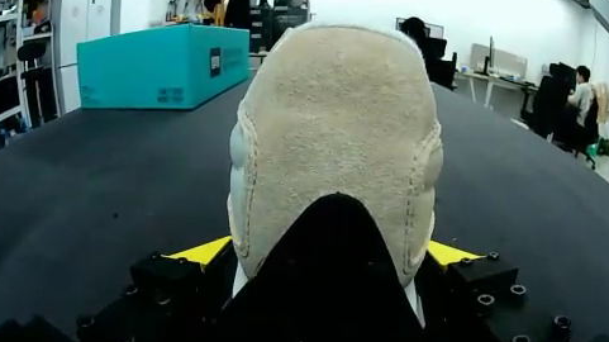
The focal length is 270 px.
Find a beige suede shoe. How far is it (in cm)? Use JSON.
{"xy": [336, 147], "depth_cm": 6.9}
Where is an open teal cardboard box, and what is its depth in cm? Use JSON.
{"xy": [163, 66], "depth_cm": 36.5}
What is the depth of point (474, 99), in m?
2.851
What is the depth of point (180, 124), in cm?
33.0
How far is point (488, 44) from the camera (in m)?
2.919
